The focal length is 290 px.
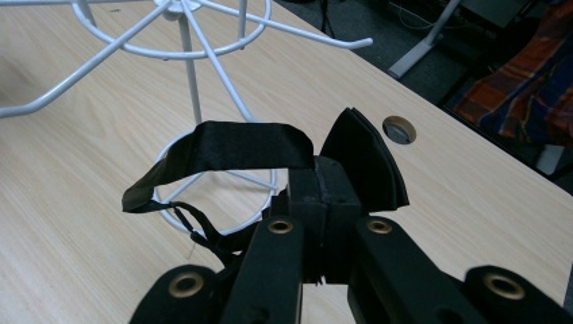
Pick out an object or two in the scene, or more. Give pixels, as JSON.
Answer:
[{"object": "mask", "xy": [352, 168]}]

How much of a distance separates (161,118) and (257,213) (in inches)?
6.71

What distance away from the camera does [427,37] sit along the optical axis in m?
1.457

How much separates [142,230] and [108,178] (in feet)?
0.234

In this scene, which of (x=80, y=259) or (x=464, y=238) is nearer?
(x=80, y=259)

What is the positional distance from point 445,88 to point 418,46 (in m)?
0.258

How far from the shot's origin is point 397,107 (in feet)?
1.402

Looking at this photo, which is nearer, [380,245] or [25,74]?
[380,245]

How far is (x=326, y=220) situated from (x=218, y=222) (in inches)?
9.60

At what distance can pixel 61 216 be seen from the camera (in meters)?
0.286

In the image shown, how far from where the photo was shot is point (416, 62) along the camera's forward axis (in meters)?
1.424

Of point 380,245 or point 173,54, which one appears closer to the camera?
point 380,245

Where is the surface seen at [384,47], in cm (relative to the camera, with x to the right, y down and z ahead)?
(49.3, -57.1, 146.6)

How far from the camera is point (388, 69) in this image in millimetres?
1386

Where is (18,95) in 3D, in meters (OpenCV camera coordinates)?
(-0.320, -0.080, 0.349)

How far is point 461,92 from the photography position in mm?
1019

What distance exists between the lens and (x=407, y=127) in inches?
16.51

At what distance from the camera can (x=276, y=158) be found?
0.093 m
